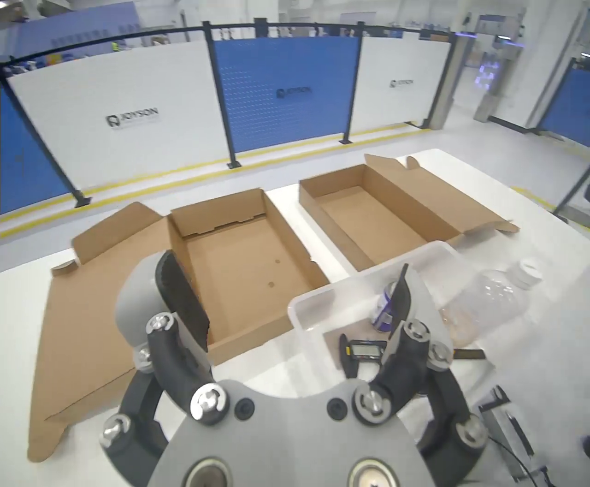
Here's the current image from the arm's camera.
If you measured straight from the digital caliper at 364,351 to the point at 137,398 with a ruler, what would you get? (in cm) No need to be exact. Approximately 33 cm
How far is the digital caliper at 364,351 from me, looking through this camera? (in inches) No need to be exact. Approximately 13 in
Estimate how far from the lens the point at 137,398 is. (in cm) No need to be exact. Approximately 7 cm
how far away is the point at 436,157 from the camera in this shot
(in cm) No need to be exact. Approximately 78 cm
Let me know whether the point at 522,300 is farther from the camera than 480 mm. Nope
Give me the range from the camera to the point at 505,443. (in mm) Approximately 249 mm
